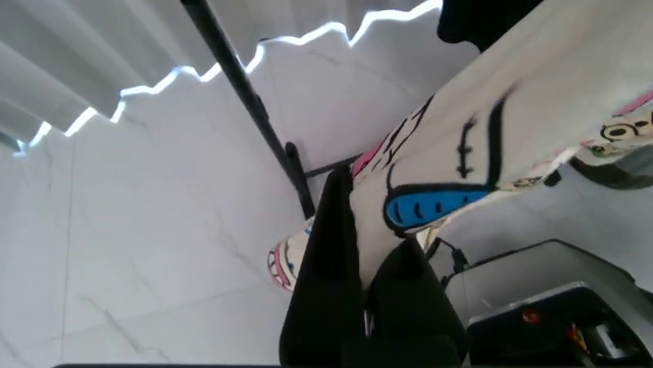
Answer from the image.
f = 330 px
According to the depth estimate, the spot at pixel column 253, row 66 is 1281 mm from the camera.
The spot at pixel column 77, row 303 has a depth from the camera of 1016 mm.
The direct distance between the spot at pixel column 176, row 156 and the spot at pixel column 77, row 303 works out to 546 mm.
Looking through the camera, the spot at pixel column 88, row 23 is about 1047 mm away.
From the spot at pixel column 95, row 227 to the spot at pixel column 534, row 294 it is 1272 mm.
